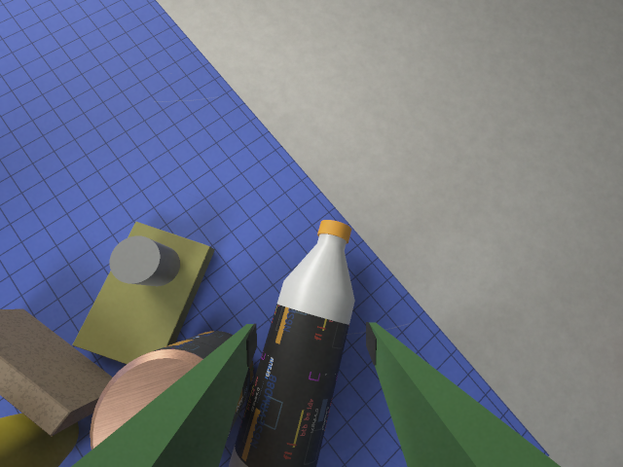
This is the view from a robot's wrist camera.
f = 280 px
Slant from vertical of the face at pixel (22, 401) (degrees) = 90
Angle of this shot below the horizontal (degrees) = 76
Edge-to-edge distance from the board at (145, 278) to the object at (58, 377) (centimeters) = 1
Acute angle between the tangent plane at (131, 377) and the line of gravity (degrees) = 90
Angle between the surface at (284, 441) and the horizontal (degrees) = 2
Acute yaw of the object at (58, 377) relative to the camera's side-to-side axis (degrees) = 34
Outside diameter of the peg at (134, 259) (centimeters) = 4
